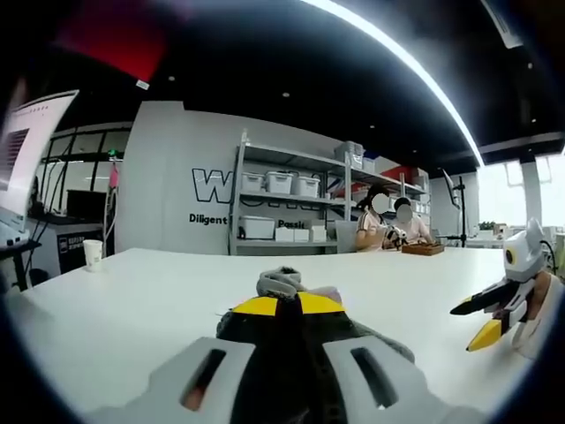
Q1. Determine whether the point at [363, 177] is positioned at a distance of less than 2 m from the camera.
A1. no

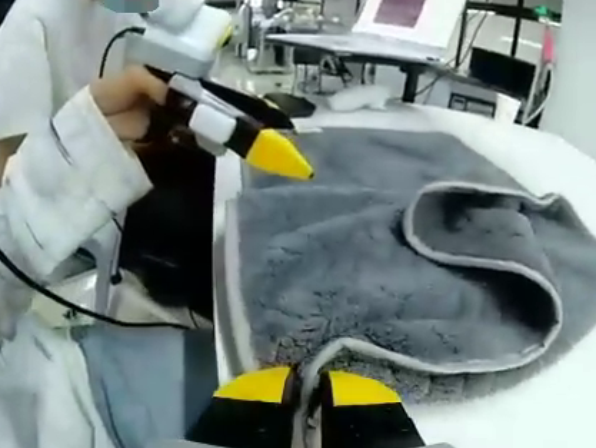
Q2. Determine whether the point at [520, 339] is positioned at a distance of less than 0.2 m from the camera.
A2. yes

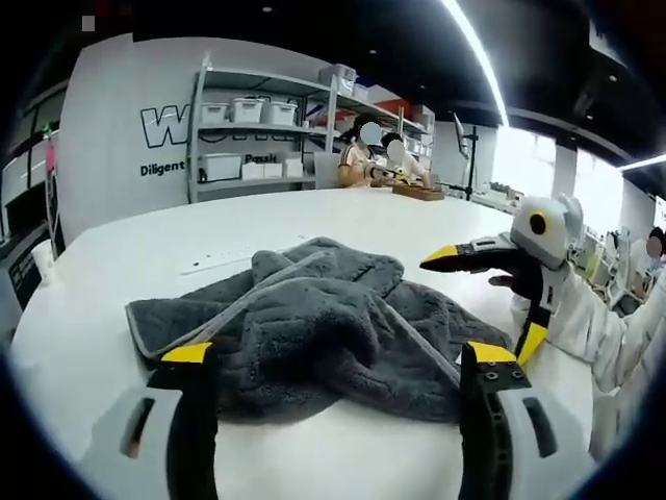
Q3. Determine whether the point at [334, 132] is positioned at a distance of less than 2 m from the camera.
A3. no

